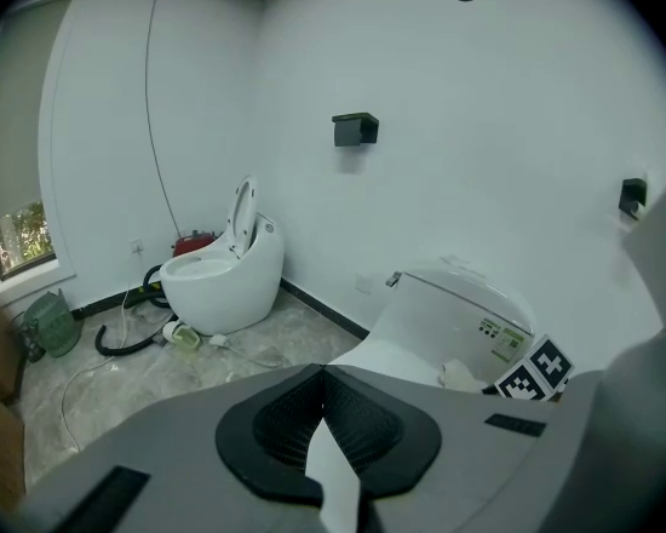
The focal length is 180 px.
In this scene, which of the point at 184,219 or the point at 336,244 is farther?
the point at 184,219

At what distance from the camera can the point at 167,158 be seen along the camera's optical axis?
0.903 metres

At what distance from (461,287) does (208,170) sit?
1699 mm

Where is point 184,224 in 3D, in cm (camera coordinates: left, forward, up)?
(116.7, 117.4, 34.0)

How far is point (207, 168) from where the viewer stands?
115.2 centimetres

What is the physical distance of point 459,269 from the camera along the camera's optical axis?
1.329 ft

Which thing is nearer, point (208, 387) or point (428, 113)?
point (428, 113)

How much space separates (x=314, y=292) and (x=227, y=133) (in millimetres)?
1442

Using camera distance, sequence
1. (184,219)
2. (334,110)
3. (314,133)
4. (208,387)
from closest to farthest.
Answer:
1. (208,387)
2. (334,110)
3. (314,133)
4. (184,219)

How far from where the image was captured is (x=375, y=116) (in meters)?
0.670

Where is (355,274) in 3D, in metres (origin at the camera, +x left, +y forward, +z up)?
(-0.121, 0.979, -0.042)

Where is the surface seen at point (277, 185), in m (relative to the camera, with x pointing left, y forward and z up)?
(0.375, 1.173, 0.561)

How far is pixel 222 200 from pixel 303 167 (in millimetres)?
830

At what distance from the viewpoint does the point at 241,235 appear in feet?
2.818

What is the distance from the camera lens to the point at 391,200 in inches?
29.61

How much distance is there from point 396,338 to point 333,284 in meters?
0.633

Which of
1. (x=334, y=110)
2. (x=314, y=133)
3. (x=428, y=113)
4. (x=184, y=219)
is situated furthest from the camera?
(x=184, y=219)

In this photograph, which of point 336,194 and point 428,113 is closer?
point 428,113

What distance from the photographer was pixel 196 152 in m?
1.040

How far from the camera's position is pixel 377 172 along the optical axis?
2.475 ft

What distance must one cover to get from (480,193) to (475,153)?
145 mm

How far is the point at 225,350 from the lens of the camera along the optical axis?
0.829 meters

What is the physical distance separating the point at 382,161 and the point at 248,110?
129.8cm
